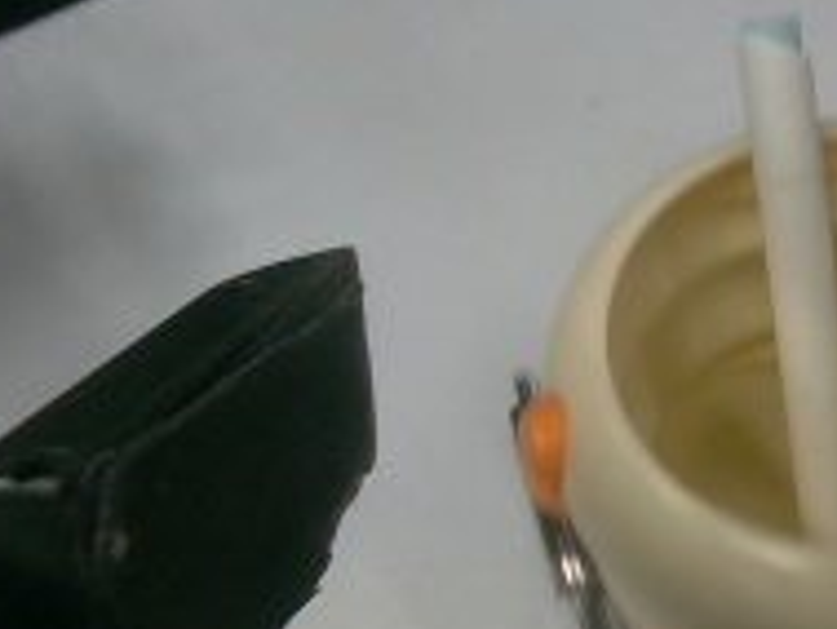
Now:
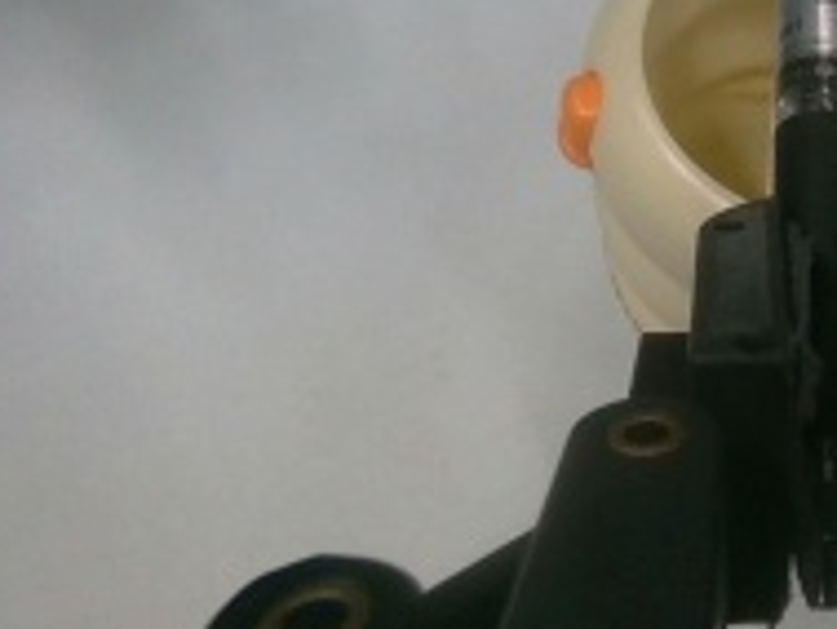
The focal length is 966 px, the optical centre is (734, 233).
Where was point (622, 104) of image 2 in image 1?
[592, 429]
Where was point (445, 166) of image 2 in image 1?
[417, 509]
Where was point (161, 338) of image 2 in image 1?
out of view
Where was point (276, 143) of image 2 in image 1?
hidden
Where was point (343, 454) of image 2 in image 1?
out of view
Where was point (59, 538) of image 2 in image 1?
out of view
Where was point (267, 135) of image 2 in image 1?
hidden
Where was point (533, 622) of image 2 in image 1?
on the gripper
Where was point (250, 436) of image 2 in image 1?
out of view
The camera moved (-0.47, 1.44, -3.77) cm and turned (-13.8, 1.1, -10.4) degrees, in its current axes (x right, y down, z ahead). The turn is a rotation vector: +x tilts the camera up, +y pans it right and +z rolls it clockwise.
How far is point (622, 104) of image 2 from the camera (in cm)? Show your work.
In image 1: (592, 429)
Lens distortion: small
Without the rotation = (592, 429) rotated by (13.8, -1.1, 10.4) degrees = (564, 165)
Disparity in y = 165 - 104 = 61 px
Pixels from centre = 165 - 233 = -68 px
Depth = (focal length * move down - pixels from centre * move ahead) / disparity = (966 * 1.44 - (-68) * (-3.77)) / 61 = (1391.04 - 256.36) / 61 = 1134.68 / 61 = 18.6 cm
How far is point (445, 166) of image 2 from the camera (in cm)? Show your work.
In image 1: (417, 509)
Lens distortion: small
Without the rotation = (417, 509) rotated by (13.8, -1.1, 10.4) degrees = (384, 210)
Disparity in x = 384 - 445 = -61 px
Pixels from centre = 384 - 734 = -350 px
Depth = (focal length * move right - pixels from centre * move ahead) / disparity = (966 * (-0.47) - (-350) * (-3.77)) / (-61) = (-454.02 - 1319.5) / (-61) = -1773.52 / (-61) = 29.1 cm
